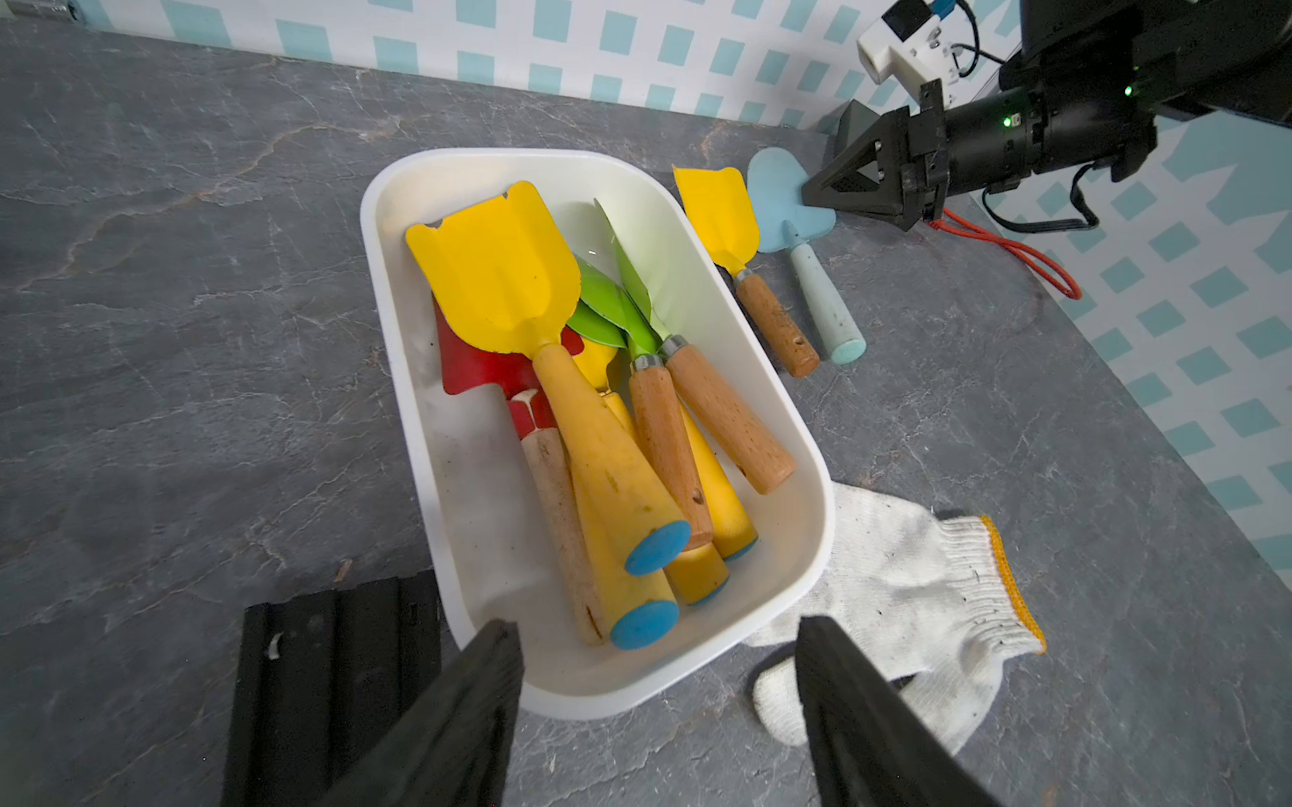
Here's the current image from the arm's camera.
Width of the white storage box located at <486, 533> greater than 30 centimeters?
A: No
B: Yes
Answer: A
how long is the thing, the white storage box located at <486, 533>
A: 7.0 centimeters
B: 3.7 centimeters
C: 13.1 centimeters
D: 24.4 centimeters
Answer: D
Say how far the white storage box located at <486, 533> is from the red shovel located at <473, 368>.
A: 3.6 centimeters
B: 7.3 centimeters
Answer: B
